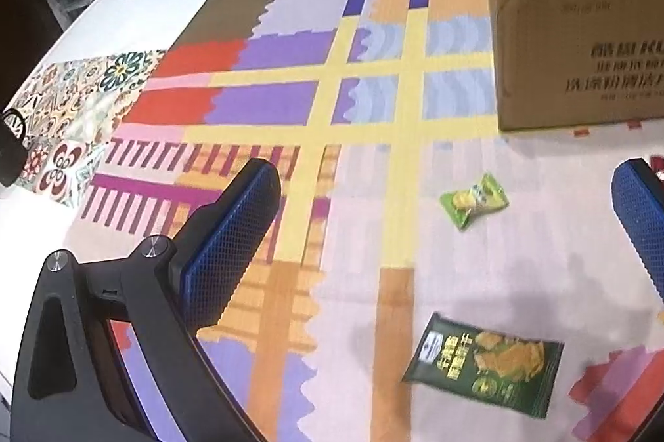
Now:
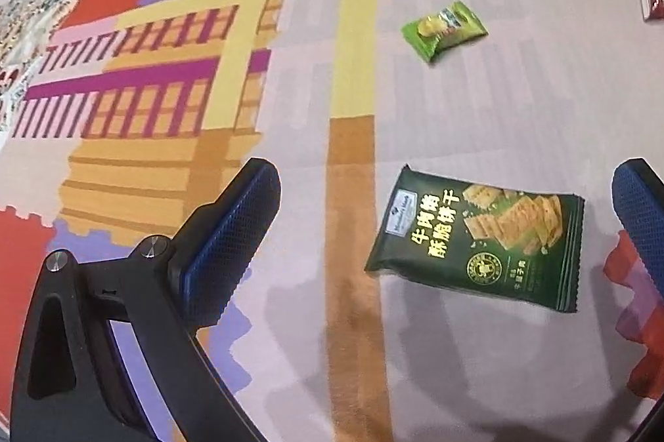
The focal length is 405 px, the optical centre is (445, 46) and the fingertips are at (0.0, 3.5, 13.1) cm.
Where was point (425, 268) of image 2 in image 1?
[443, 384]
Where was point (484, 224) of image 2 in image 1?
[488, 359]
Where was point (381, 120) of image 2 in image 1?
[420, 274]
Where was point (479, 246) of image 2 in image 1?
[482, 373]
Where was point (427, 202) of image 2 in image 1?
[449, 341]
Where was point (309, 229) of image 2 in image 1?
[361, 350]
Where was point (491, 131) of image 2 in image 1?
[502, 290]
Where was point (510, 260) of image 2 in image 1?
[502, 384]
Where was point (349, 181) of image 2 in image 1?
[393, 319]
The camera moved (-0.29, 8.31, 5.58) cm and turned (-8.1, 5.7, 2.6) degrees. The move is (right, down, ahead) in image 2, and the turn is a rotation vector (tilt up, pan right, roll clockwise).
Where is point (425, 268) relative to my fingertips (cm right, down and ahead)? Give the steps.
In image 1: (443, 384)
Lens distortion: too large to triangulate
Depth by eye ≈ 14.6 cm
Right of the camera ≈ -0.8 cm
Down from the camera ≈ 9.0 cm
From the fingertips = (right, down, depth) - fingertips = (-0.8, 9.0, 14.6) - (0.0, 3.5, 13.1) = (-0.8, 5.5, 1.5) cm
Would closing now pinch that exact spot? no
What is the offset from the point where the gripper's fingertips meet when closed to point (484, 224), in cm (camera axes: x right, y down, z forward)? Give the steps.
In image 1: (488, 359)
Lens distortion: too large to triangulate
Depth by eye ≈ 15.7 cm
Right of the camera ≈ 1.7 cm
Down from the camera ≈ 7.4 cm
From the fingertips = (right, down, depth) - fingertips = (1.7, 7.4, 15.7) - (0.0, 3.5, 13.1) = (1.7, 3.9, 2.6) cm
Would closing now pinch that exact spot? no
